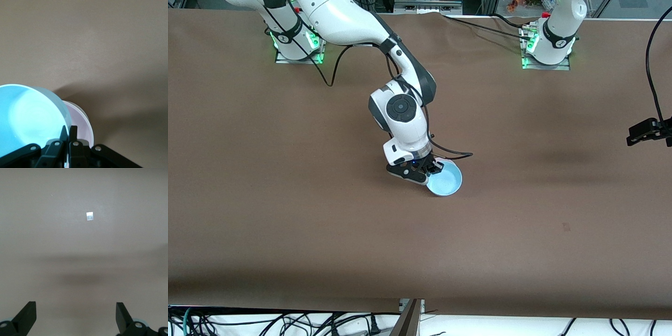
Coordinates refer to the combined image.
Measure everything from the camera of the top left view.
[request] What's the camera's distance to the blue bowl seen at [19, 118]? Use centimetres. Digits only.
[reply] 19.3
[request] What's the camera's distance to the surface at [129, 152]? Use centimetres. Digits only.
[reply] 23.3
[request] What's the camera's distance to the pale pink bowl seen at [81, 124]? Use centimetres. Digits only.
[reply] 23.1
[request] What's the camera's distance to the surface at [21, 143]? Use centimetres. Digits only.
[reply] 19.4
